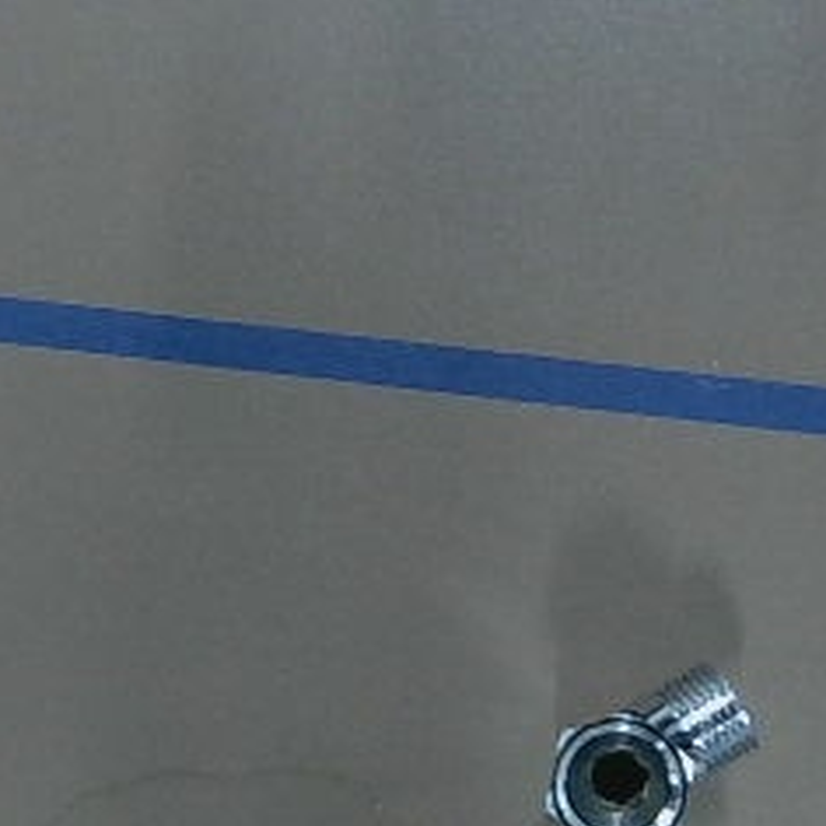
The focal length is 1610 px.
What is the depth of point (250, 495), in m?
0.348
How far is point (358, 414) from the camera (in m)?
0.347
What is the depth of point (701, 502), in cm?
34.1
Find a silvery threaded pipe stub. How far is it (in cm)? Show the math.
Position in the image: (624, 771)
Edge pixels: (624, 710), (678, 820)
Span in pixels = √((678 − 624)² + (820 − 710)²) = 123 px
Physical span ≈ 2.1 cm
Distance from the camera = focal length × physical span / span in pixels = 1610 × 2.1 / 123 = 27.5 cm
